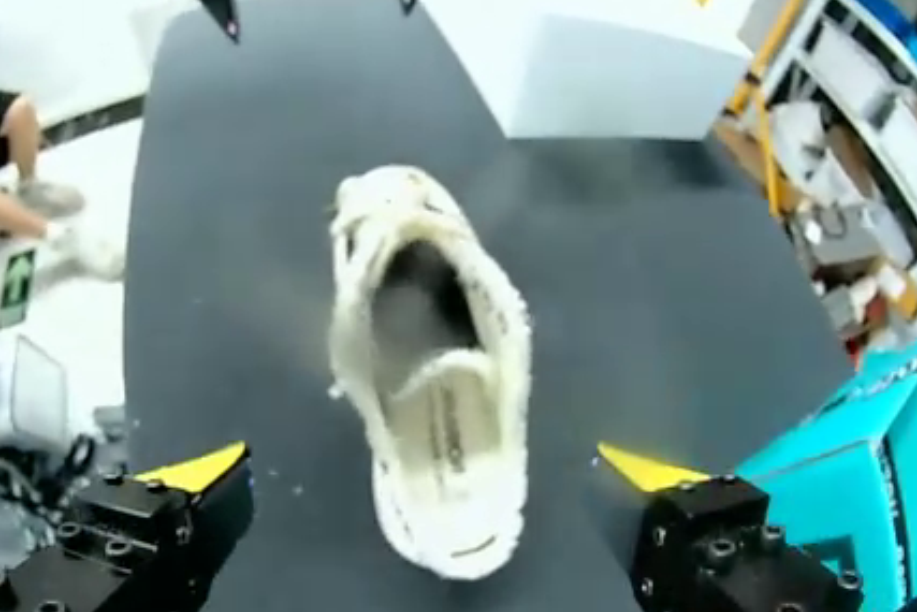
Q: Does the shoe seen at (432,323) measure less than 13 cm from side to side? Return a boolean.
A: true
